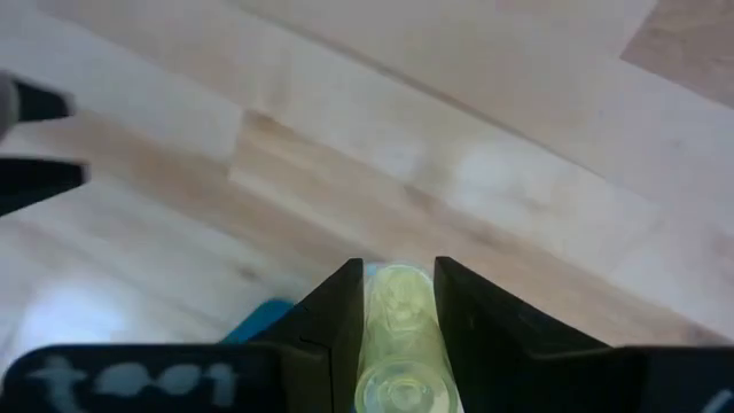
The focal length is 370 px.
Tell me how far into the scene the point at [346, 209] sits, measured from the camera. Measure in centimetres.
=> Approximately 20.1 centimetres
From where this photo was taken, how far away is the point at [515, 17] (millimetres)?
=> Approximately 148 millimetres
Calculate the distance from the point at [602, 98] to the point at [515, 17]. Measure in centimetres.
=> Approximately 4.9 centimetres
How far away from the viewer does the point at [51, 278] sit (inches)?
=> Approximately 11.2 inches
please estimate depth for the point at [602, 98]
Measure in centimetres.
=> Approximately 15.2 centimetres
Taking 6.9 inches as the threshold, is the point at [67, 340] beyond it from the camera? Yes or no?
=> Yes
